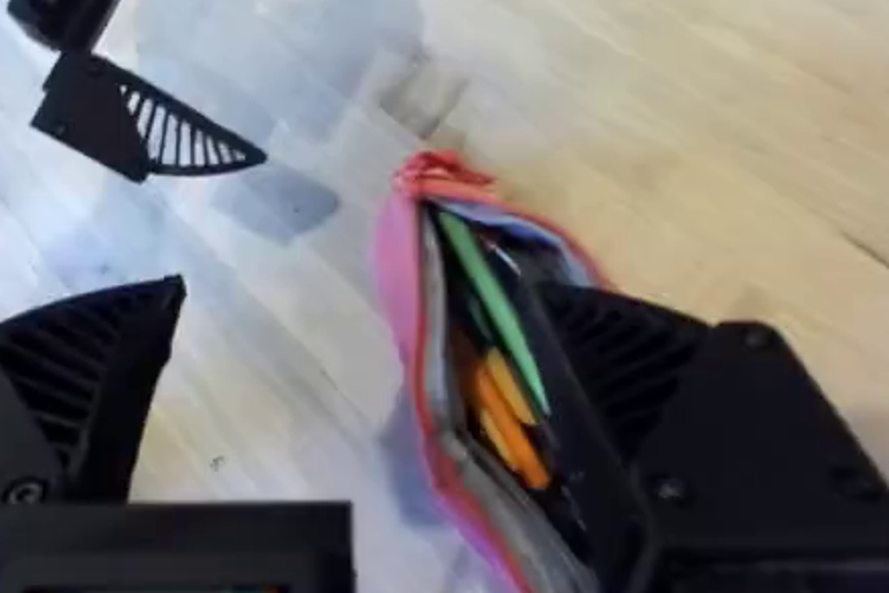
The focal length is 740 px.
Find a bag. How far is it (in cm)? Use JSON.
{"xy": [458, 239], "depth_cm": 34.3}
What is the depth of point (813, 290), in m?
0.347
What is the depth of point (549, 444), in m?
0.342
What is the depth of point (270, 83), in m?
0.481
